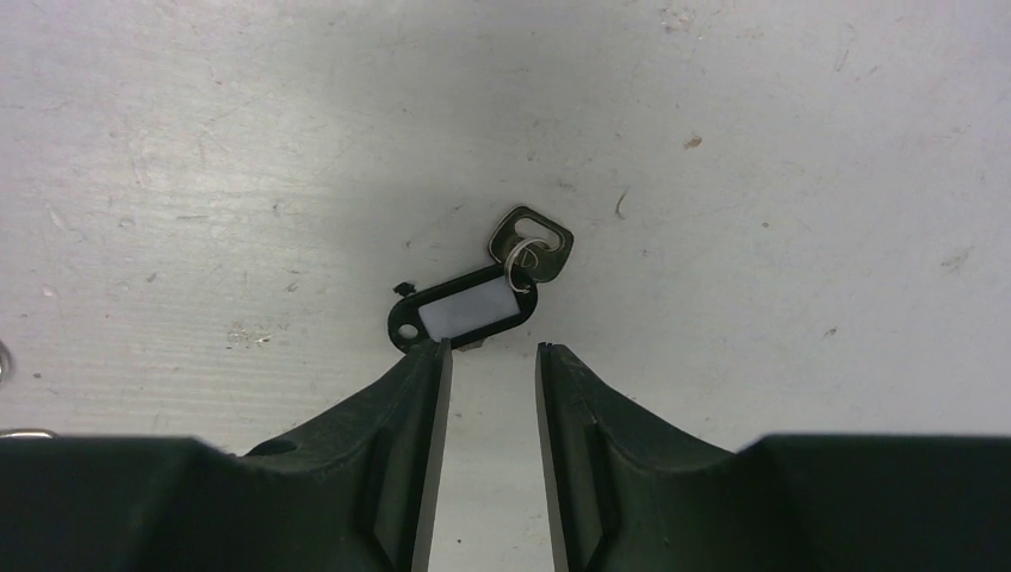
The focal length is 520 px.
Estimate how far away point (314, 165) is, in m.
0.137
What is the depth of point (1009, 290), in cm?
21.5
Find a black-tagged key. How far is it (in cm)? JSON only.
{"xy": [469, 309], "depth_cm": 16.5}
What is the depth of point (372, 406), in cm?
9.2
